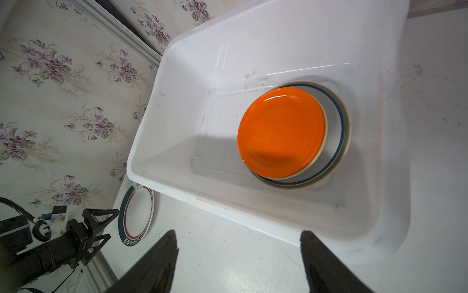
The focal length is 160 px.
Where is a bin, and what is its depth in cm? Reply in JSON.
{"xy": [192, 142], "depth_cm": 45.9}
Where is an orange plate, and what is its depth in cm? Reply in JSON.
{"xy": [281, 134], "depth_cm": 28.5}
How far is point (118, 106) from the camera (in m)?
0.637
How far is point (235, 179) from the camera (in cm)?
37.1
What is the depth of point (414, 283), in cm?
20.0
